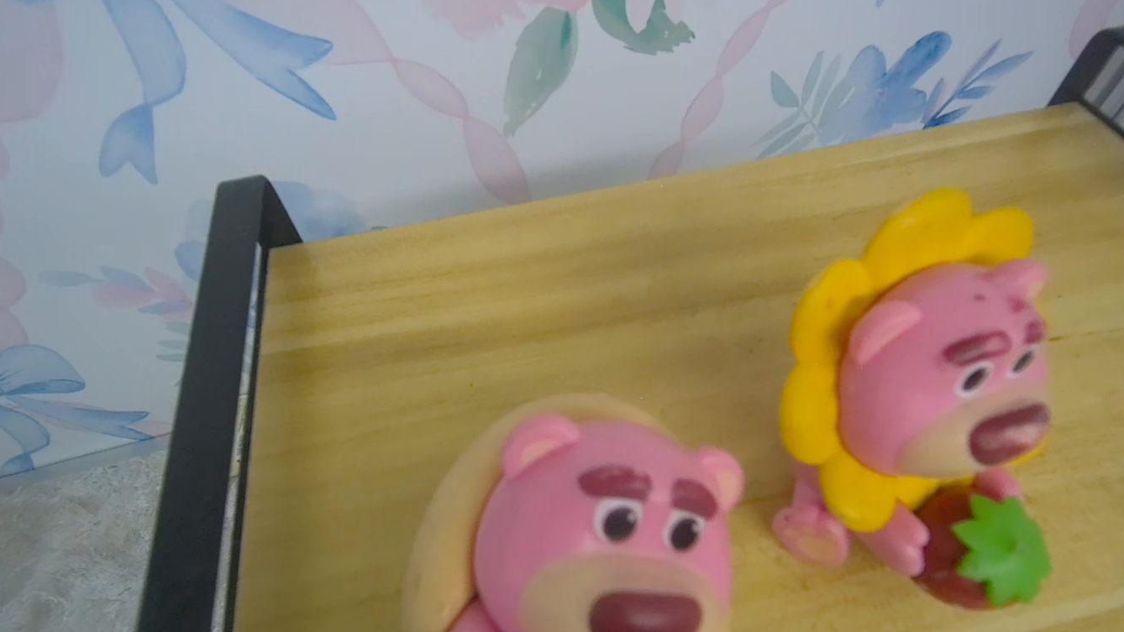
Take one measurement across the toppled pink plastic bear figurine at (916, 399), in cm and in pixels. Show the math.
Actual size: about 6.2 cm
Edge pixels: (906, 573), (929, 194)
Size in pixels = sqrt((929 - 906)^2 + (573 - 194)^2) = 380 px
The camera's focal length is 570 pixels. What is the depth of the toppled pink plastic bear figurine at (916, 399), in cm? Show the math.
Distance = focal length * actual size / size in pixels = 570 * 6.2 / 380 = 9.3 cm
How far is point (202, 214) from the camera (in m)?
0.419
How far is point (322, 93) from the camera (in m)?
0.382
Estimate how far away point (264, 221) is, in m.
0.156
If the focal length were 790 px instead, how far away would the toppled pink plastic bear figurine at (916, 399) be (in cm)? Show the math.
Distance = focal length * actual size / size in pixels = 790 * 6.2 / 380 = 12.9 cm
